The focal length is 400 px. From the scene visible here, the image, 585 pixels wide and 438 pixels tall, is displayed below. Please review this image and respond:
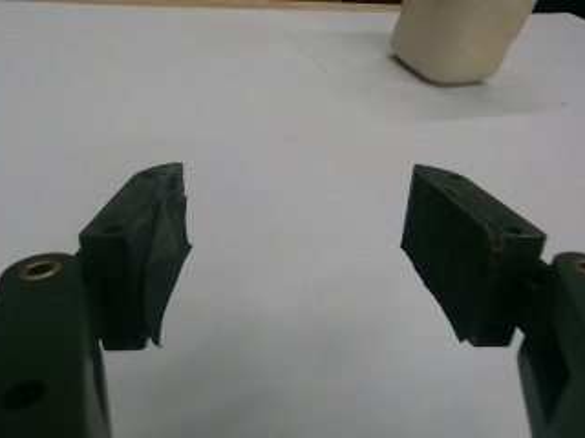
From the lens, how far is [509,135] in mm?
302

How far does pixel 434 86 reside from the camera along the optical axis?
13.67 inches

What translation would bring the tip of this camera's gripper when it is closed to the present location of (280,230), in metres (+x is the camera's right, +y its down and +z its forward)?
(-0.006, 0.010, 0.080)

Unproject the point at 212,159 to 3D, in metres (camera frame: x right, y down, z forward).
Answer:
(-0.044, -0.033, 0.219)

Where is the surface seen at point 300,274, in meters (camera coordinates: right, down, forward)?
(0.003, 0.024, 0.171)

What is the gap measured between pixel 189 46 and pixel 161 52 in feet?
0.09

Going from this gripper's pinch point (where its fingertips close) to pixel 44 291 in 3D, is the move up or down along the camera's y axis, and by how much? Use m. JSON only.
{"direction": "down", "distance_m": 0.017}

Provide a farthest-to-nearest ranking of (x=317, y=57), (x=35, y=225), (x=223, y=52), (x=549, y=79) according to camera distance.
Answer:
(x=549, y=79) → (x=317, y=57) → (x=223, y=52) → (x=35, y=225)

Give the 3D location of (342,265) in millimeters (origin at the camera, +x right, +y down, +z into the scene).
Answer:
(22, 21, 179)

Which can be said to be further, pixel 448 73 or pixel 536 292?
pixel 448 73

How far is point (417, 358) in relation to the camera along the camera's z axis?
152 millimetres

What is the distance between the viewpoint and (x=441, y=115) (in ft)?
1.01

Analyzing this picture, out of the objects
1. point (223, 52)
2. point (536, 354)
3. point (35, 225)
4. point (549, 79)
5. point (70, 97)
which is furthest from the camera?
point (549, 79)

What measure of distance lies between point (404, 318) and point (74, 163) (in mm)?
174

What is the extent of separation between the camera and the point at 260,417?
0.13 m

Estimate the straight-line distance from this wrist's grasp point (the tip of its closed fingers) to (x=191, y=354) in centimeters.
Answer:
6.9

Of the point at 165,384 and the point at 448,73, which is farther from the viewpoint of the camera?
the point at 448,73

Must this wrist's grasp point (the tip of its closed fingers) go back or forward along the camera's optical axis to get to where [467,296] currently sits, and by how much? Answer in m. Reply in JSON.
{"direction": "back", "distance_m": 0.019}

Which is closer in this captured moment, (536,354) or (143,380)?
(536,354)

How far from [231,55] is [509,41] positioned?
230 mm

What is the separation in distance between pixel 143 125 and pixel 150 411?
167 millimetres

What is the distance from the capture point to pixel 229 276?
16.4 centimetres

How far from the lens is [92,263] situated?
7.5 cm

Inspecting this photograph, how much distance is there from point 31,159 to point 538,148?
1.073ft

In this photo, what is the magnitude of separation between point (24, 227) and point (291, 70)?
0.762ft

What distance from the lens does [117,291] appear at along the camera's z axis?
0.253 feet

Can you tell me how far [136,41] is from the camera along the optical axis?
12.45 inches
